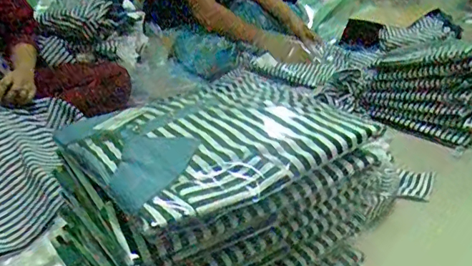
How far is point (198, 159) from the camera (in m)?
0.50
